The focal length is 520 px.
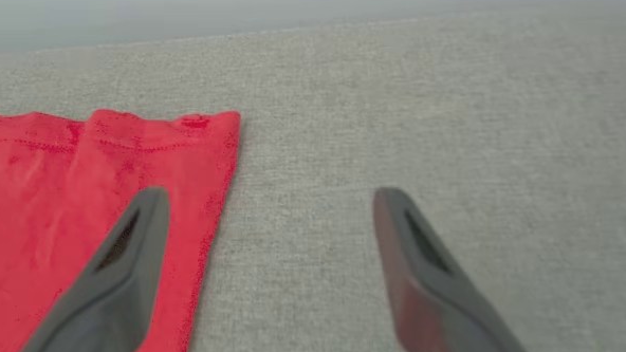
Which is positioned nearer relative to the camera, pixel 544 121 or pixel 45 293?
pixel 45 293

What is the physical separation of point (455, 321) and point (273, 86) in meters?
0.209

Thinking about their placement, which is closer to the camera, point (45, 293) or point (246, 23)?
point (45, 293)

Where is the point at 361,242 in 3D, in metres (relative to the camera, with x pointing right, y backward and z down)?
(0.020, -0.222, 0.028)

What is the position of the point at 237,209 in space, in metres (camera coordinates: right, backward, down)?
(-0.035, -0.233, 0.015)

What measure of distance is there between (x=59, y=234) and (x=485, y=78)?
0.222 metres

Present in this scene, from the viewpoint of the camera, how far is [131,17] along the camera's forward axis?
45.9 cm

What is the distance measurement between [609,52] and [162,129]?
0.233 metres

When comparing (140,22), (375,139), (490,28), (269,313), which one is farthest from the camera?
(140,22)

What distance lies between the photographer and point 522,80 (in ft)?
0.876

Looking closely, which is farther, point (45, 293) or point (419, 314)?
point (45, 293)

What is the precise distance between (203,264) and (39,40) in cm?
38.1

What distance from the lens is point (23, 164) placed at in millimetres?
253

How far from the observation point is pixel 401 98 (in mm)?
263

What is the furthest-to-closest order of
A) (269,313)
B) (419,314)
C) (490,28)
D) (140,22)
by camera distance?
1. (140,22)
2. (490,28)
3. (269,313)
4. (419,314)

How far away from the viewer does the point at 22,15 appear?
0.451m

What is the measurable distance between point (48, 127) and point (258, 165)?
0.120 metres

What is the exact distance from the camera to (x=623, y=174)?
23.6cm

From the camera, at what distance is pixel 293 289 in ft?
0.698

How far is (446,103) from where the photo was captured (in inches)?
10.27

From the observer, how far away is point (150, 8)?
453 mm

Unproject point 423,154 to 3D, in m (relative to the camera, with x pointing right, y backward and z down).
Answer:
(0.050, -0.244, -0.010)

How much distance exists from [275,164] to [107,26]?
1.034 ft
